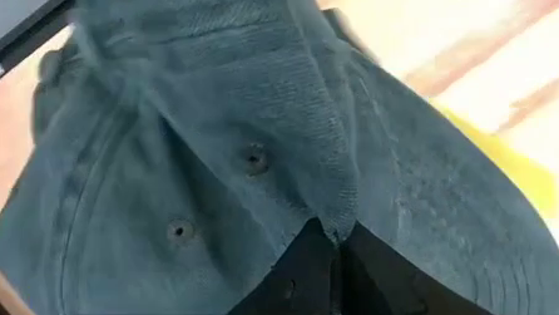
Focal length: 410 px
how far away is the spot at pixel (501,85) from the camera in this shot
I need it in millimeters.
267mm

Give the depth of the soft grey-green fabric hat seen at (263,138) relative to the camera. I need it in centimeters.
10.2cm

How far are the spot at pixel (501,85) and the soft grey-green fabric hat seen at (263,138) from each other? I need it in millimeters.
230mm

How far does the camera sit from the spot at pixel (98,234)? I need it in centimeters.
14.5cm

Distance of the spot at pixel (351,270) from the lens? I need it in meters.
0.080m

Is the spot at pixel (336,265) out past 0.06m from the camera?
yep

